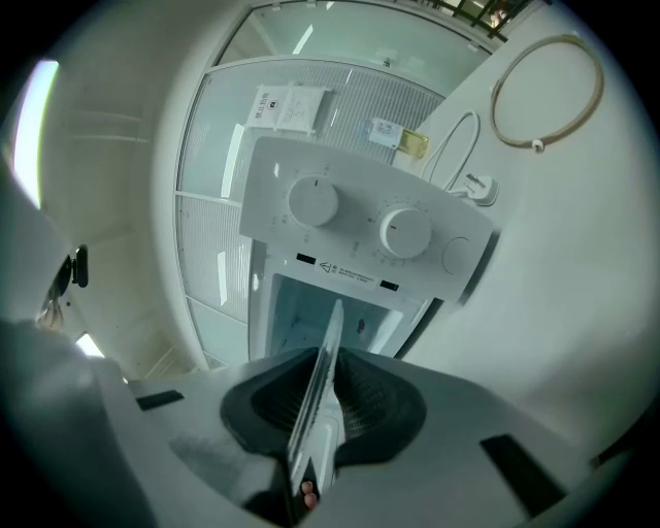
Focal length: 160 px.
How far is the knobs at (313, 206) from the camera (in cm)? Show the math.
Physical span ≈ 3.9 cm
Edges: (313, 177), (313, 227)
Apparent span = 227 − 177 = 50 px
Distance = focal length × physical span ÷ apparent span = 160 × 3.9 ÷ 50 = 12.5 cm
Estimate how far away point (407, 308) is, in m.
0.182
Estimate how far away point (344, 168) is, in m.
0.112
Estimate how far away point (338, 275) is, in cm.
18.1
